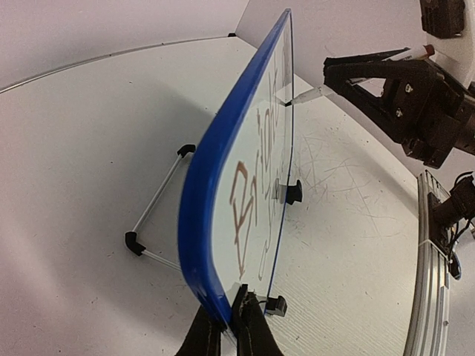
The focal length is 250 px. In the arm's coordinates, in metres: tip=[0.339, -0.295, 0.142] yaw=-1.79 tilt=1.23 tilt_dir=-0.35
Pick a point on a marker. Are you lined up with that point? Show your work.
Marker: pixel (423, 52)
Spot straight below the gripper: (176, 334)
Gap right in the picture: about 0.109 m
Gap up in the picture: about 0.133 m
Picture right, in the arm's axes = (cos(yaw), sin(yaw)) = (cos(-1.79), sin(-1.79)) = (-0.217, -0.976)
Picture up, in the arm's axes = (-sin(yaw), cos(yaw)) = (0.976, -0.217)
Move = gap right * picture right + gap up * picture up = 0.109 * (-0.217, -0.976) + 0.133 * (0.976, -0.217) = (0.106, -0.135) m
New position = tip + move = (0.339, -0.295) + (0.106, -0.135) = (0.445, -0.430) m
Length of the move = sqrt(0.106^2 + (-0.135)^2) = 0.172 m
Lined up (within 0.02 m)? 0.172 >= 0.02, so no
